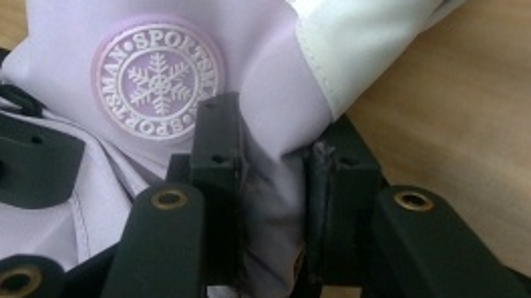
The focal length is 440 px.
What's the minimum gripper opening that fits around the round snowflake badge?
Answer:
22 mm.
